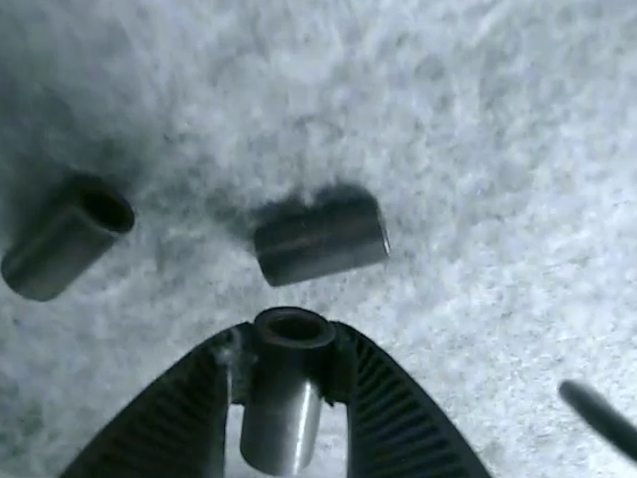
Question: Straight-line distance, the grey carpet at (484,140) to the dark sleeve at (280,406)?
Answer: 85 millimetres

Question: Straight-line distance, the surface at (479,68) to the surface at (423,328)?
Answer: 88 millimetres

Question: Straight-line distance, the surface at (391,405) to the surface at (365,290)?
Answer: 70 millimetres

Question: Straight-line distance, the surface at (51,34) to the surface at (220,376)?
Answer: 86 millimetres

Question: What distance separates the grey carpet at (484,140) from the camera?
Answer: 137 millimetres

Question: Checking: how far is the dark sleeve at (280,406) from my camera right now?
Answer: 116 millimetres

Question: More than 200 millimetres between the camera and the surface at (220,376)?
Answer: no

Question: How far is the surface at (391,405) from me, looking through this camera?
Answer: 97 millimetres

